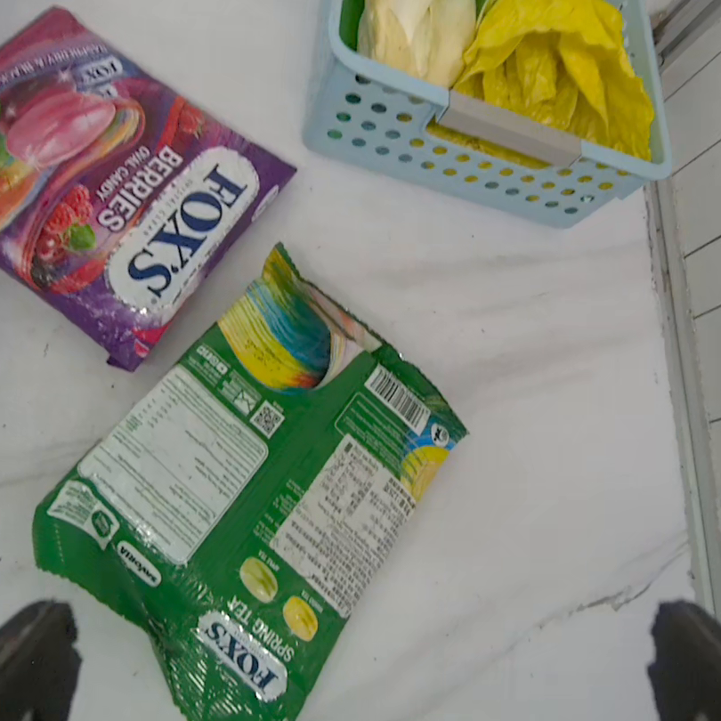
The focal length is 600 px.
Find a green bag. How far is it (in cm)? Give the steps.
Pixel: (236, 506)
Edges: (140, 401), (357, 600)
Size in the image = √((357 - 140)² + (600 - 401)²) = 294 px
Actual size ≈ 12.5 cm
Distance = focal length · actual size / size in the image = 600 · 12.5 / 294 = 25.5 cm
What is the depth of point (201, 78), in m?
0.353
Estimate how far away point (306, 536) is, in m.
0.264
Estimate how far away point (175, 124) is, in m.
0.310
